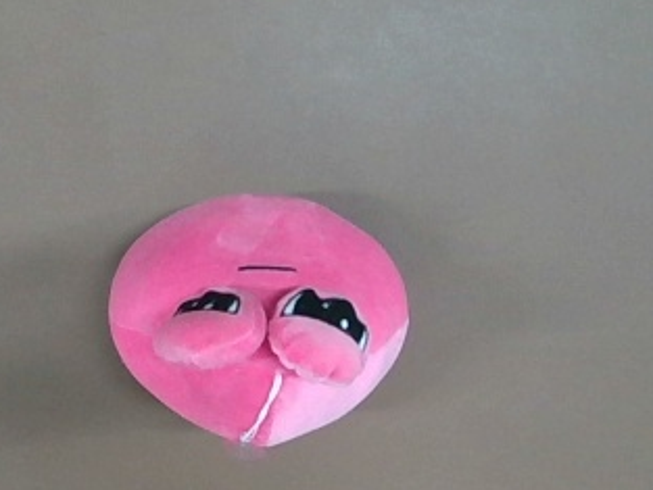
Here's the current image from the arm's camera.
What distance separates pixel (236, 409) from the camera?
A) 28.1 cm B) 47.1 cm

B

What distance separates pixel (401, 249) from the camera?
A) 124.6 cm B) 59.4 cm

B

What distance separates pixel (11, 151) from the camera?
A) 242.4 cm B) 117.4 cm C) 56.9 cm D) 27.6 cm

C

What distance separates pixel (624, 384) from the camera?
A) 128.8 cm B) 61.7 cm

B

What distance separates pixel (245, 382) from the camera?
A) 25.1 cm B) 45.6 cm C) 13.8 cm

B

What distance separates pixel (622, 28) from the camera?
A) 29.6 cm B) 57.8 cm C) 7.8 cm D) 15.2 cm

B

